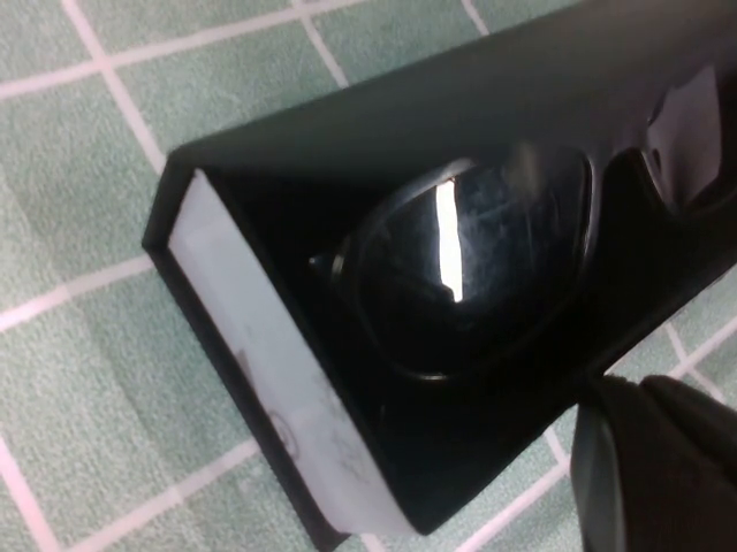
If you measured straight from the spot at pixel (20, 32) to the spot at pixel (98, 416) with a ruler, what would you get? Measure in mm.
87 mm
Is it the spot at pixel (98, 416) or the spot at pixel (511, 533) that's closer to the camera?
the spot at pixel (98, 416)
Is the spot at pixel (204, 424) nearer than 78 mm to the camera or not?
no
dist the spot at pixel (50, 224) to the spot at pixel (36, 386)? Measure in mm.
34 mm
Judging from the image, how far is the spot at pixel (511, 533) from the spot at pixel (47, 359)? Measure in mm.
112 mm
